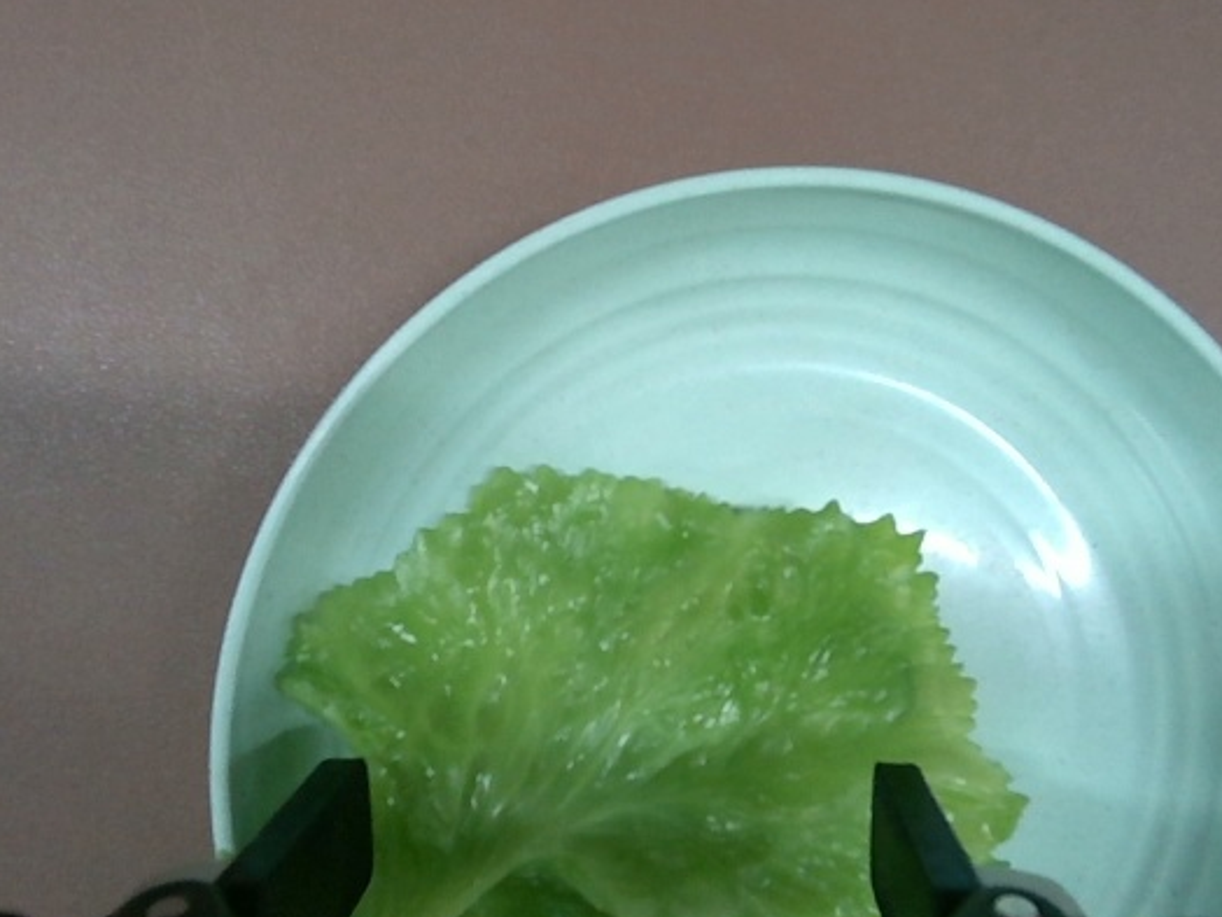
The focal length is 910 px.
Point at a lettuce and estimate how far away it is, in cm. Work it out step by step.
Pixel: (619, 694)
Edges: (353, 747), (975, 747)
Size in the image = 975 − 353 = 622 px
True size ≈ 10.9 cm
Distance = focal length × true size ÷ size in the image = 910 × 10.9 ÷ 622 = 15.9 cm
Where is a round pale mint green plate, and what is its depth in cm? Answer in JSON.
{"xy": [805, 337], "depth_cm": 17.0}
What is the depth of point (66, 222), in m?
0.17
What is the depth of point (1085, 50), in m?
0.18
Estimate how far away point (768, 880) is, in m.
0.15
